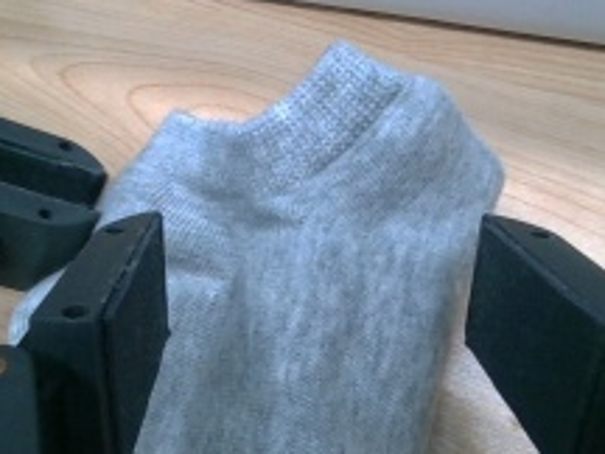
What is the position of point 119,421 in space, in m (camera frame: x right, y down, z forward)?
(-0.021, 0.022, 0.067)

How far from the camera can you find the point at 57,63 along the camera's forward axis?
7.83 inches

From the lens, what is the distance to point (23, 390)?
5.7cm

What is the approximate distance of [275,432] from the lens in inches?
3.30

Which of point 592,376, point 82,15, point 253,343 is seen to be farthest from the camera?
point 82,15

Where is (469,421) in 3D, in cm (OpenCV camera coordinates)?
(3.2, 3.7, 11.7)

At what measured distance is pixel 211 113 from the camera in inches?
6.89

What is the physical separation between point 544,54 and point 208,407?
0.449ft

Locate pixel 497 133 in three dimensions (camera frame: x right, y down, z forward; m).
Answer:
(0.049, -0.024, 0.157)

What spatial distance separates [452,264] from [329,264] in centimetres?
2.1

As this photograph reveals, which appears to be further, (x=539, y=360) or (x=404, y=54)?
(x=404, y=54)

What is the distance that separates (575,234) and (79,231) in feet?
0.350

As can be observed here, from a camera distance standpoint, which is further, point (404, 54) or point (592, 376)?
point (404, 54)

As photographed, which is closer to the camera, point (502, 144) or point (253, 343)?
point (253, 343)

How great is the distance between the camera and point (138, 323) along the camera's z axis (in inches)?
2.97

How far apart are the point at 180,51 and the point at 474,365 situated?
0.430 feet

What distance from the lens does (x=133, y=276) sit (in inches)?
2.91

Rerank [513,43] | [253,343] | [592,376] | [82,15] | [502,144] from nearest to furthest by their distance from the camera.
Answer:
[592,376]
[253,343]
[502,144]
[513,43]
[82,15]

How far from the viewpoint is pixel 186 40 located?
0.196m

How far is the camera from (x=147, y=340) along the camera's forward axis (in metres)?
0.079

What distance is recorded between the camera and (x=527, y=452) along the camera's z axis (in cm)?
11.3

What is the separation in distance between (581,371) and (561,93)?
11.0cm

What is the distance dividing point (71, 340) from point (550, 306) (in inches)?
2.23
